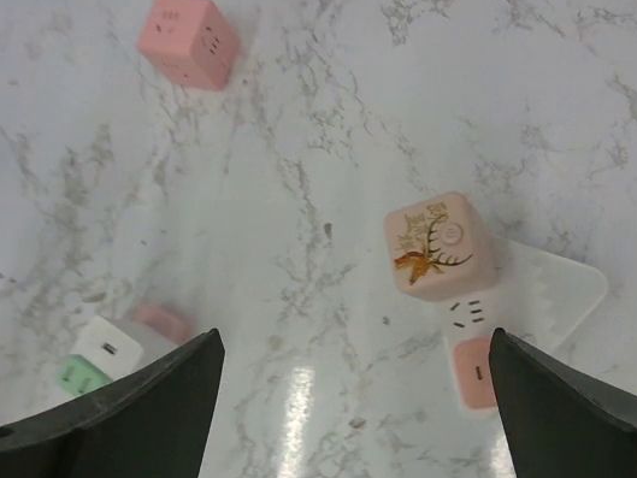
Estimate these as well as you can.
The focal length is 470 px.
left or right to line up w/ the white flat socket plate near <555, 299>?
Should be right.
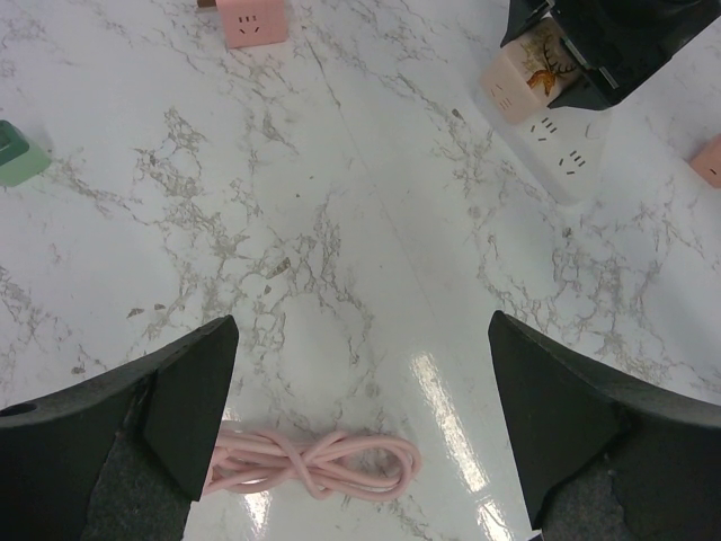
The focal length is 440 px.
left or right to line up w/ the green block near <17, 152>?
Should be left.
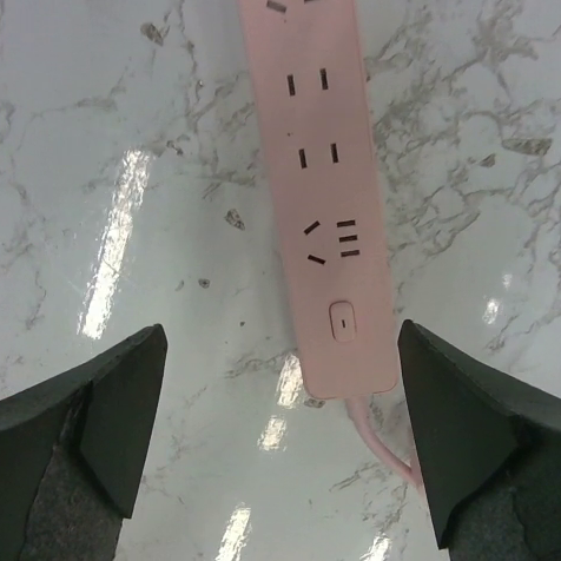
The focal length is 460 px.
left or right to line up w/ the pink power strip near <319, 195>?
Should be right.
